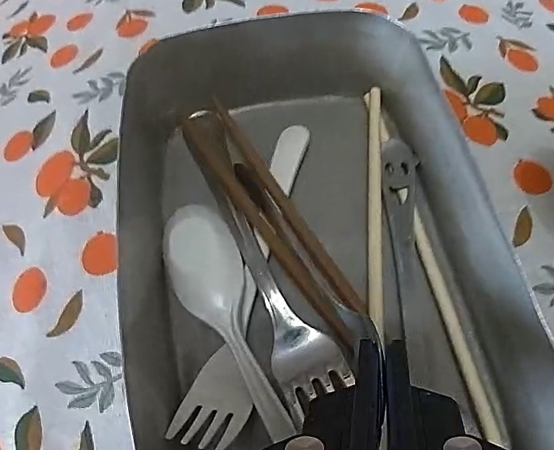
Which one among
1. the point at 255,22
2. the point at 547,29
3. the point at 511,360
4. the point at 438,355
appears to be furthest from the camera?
the point at 547,29

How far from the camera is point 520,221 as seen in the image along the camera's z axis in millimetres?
201

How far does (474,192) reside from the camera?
156 mm

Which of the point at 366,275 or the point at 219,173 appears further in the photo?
the point at 219,173

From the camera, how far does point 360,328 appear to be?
174 millimetres

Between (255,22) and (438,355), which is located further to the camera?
(255,22)

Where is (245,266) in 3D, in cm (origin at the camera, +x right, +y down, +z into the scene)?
(-1.3, 1.6, 19.0)

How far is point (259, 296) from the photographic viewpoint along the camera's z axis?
0.190m

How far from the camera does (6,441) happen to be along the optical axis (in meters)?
0.168

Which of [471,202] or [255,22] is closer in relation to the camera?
[471,202]

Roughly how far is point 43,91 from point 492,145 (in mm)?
266

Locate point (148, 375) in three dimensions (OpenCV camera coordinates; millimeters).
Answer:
(-43, 47, 146)

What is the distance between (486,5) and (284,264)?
0.793 ft

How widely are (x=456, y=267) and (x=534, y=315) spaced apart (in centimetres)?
6.3

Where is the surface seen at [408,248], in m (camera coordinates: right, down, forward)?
(0.055, 0.010, 0.196)

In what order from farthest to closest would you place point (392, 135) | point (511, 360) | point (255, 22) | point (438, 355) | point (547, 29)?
point (547, 29) > point (392, 135) > point (255, 22) > point (438, 355) > point (511, 360)

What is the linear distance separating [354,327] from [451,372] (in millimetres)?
42

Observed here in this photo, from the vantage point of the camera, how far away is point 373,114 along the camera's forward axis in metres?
0.225

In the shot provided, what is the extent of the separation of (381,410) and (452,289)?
0.103 meters

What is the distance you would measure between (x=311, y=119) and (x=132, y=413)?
162 mm

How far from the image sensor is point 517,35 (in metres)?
0.269

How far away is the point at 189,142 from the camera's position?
0.749ft

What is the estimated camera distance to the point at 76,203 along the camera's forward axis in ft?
0.732
